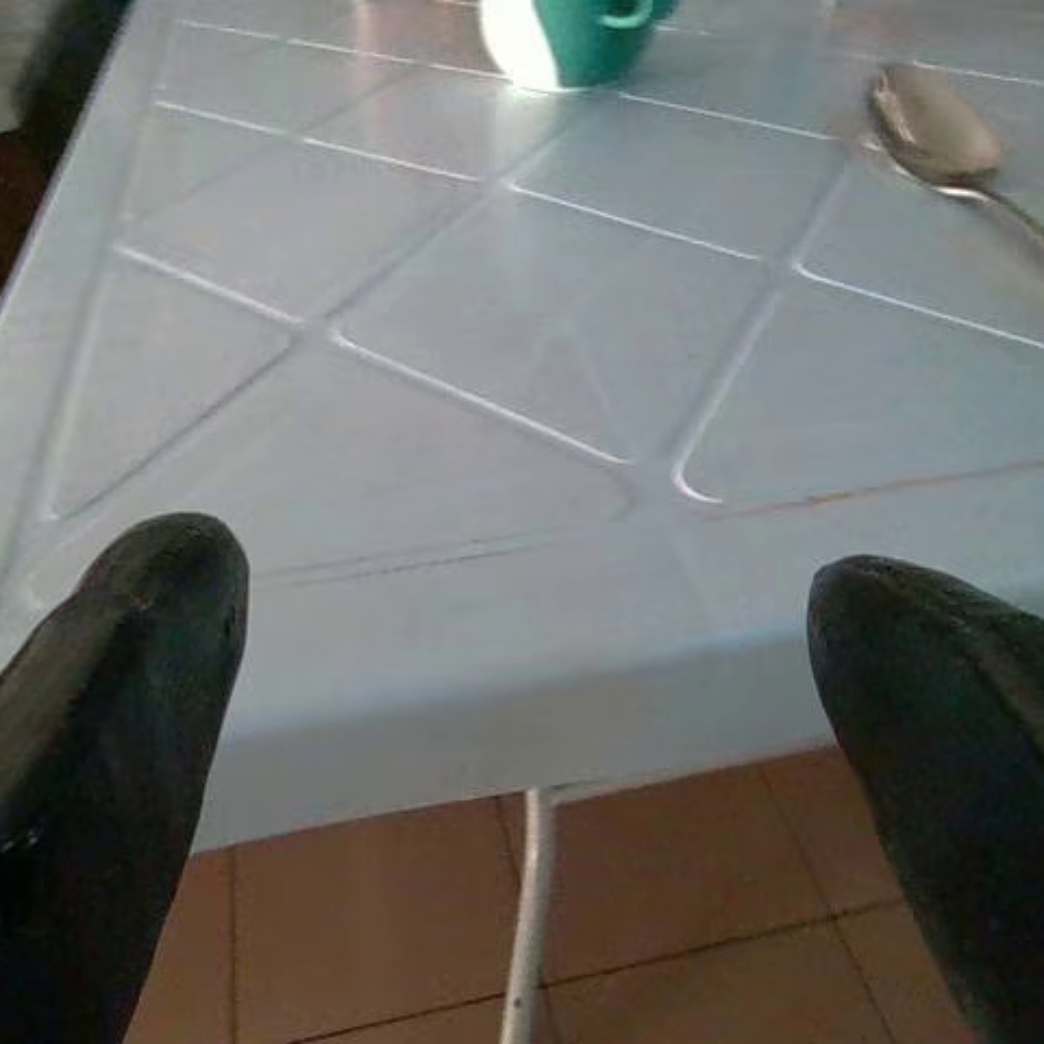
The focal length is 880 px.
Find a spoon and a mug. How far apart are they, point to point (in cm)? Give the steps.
Spoon: pixel (942, 142), depth: about 29.2 cm
Mug: pixel (555, 44), depth: about 35.6 cm
Gap across the image: about 14.0 cm
Depth gap = 35.6 - 29.2 = 6.4 cm
Total distance = sqrt(gap across the image^2 + depth gap^2) = sqrt(14.0^2 + 6.4^2) = 15.4 cm
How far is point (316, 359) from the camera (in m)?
0.227
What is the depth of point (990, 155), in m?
0.288
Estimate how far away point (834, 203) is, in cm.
28.1
